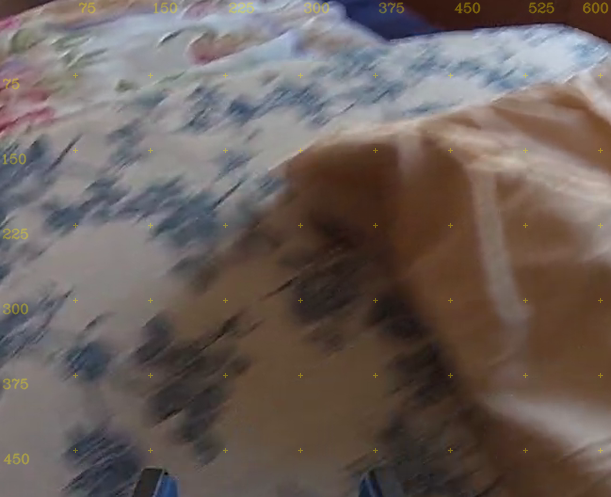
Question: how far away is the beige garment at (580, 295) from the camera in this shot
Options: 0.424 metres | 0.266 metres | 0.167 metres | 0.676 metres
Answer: 0.167 metres

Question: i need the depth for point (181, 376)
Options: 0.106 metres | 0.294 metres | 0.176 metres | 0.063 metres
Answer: 0.176 metres

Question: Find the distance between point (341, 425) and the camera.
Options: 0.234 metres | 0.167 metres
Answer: 0.167 metres

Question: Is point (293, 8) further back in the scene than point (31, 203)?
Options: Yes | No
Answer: Yes

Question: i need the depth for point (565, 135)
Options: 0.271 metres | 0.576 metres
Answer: 0.271 metres

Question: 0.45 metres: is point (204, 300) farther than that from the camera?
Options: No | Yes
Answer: No

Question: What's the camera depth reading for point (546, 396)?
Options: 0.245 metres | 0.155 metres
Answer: 0.155 metres

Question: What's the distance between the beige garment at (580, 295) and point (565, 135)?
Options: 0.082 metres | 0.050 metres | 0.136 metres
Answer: 0.136 metres

